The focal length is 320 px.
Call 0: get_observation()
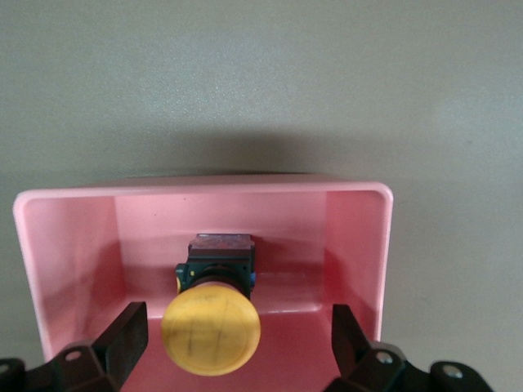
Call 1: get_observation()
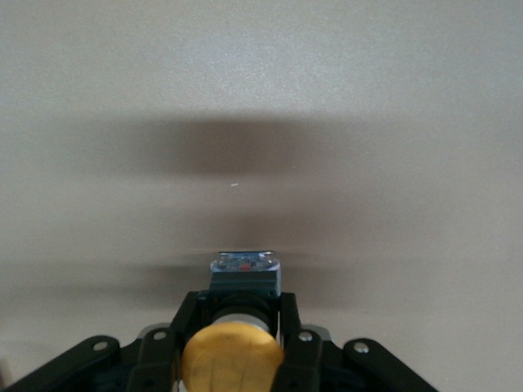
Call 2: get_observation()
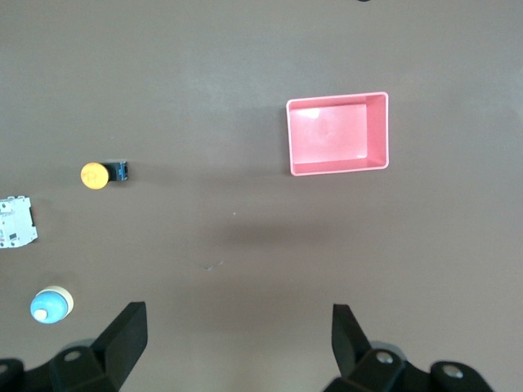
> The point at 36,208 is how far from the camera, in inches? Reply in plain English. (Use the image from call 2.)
It's 21.3 inches away.
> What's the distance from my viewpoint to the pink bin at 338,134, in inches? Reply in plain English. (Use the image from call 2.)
20.6 inches from the camera.
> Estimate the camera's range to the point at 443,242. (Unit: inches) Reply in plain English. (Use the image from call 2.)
Maybe 22.2 inches.
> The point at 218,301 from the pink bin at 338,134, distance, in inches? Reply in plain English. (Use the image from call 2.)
~14.4 inches
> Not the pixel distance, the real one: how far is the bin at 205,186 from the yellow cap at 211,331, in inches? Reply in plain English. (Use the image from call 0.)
Best guess: 2.1 inches.
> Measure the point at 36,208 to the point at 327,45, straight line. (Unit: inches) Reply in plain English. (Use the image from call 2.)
Just about 22.0 inches.
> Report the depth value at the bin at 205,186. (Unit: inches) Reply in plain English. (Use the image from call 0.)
About 4.9 inches from the camera.
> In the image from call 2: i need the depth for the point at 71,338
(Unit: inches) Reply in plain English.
Close to 23.3 inches.
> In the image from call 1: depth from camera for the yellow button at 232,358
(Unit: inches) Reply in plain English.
It's 4.3 inches away.
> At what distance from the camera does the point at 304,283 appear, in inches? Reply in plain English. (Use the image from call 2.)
Looks like 22.6 inches.
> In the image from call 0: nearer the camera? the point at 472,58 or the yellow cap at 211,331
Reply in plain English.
The yellow cap at 211,331 is nearer.
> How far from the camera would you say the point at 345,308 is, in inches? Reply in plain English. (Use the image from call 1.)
7.5 inches or so.
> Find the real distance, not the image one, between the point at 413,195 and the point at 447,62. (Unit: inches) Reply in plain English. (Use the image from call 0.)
About 3.2 inches.
